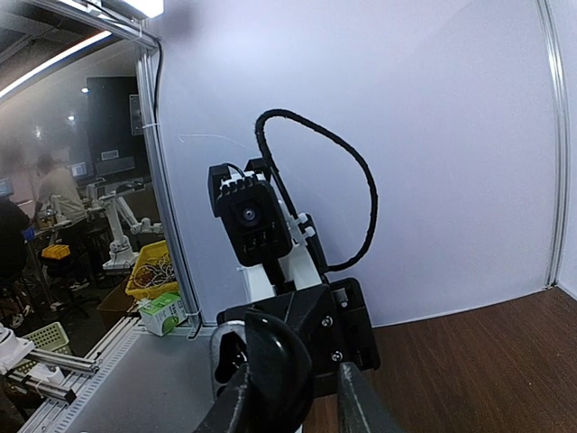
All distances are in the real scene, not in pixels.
what is distance between the spot at (349, 131) and the spot at (398, 363) About 48.5 cm
what is distance between the spot at (523, 115) and the spot at (296, 296) About 75.0 cm
what is distance between the spot at (104, 388) and the spot at (182, 207) About 46.6 cm
Estimate the camera's range to the spot at (398, 363). About 53.1 cm
